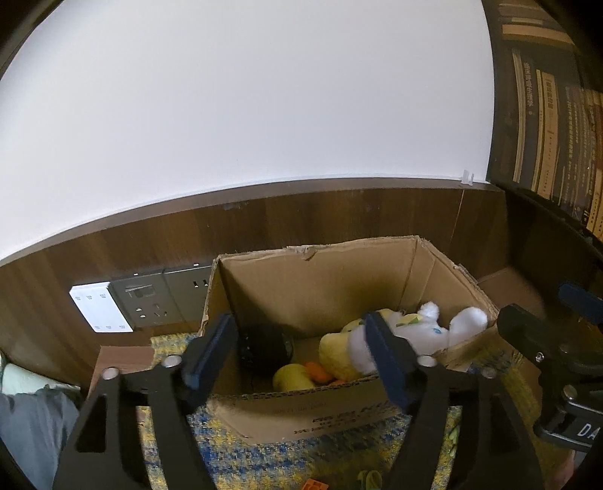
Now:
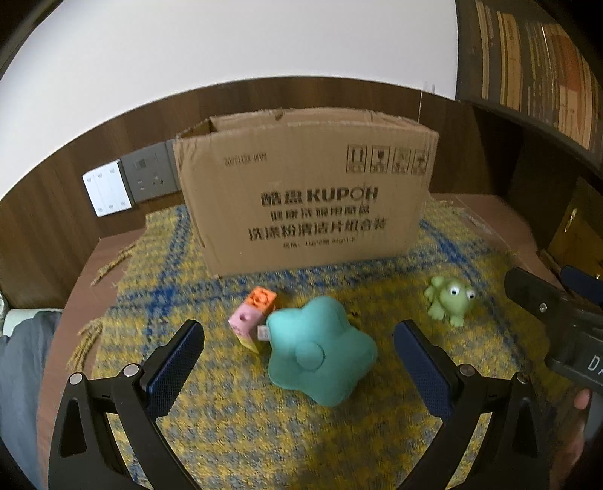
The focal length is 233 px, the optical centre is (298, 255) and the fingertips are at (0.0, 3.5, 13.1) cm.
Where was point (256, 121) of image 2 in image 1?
[280, 262]
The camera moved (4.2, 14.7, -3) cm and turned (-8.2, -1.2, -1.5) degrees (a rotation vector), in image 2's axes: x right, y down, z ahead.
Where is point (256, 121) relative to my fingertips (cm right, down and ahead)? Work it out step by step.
Match in image 1: (280, 262)
Lens distortion: too large to triangulate
Estimated depth ≈ 26.3 cm
Right of the camera ≈ -5.5 cm
Down from the camera ≈ -17.4 cm
Offset = (right, down, depth) − fingertips = (-5.5, -17.4, 26.3) − (0.0, 3.5, 13.1) = (-5.5, -20.9, 13.2) cm
Between the fingers? no
